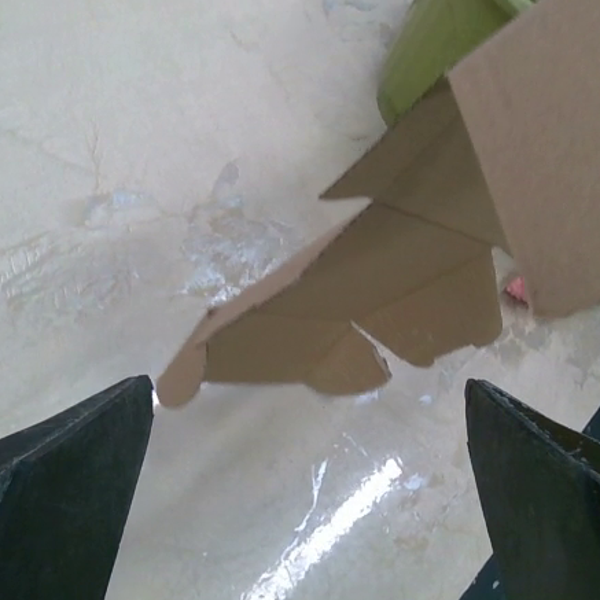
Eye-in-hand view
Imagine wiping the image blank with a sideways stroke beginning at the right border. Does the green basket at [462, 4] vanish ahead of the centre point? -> yes
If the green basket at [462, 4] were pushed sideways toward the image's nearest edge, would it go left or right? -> right
